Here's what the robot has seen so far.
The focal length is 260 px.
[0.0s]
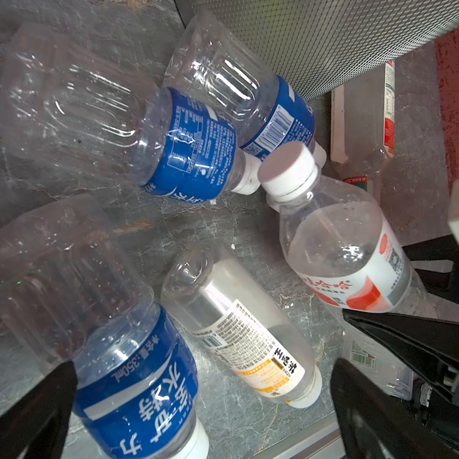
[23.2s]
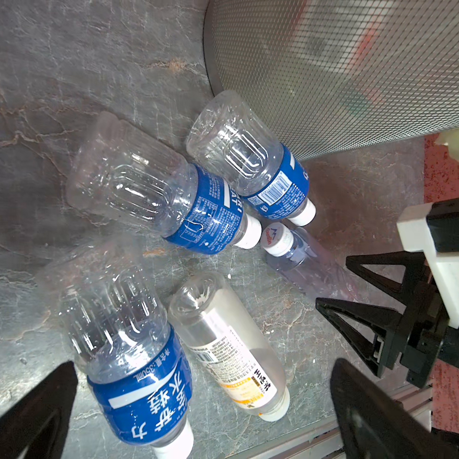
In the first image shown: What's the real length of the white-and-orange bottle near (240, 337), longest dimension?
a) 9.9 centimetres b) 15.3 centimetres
b) 15.3 centimetres
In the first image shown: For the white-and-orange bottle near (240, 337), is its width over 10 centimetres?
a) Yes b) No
b) No
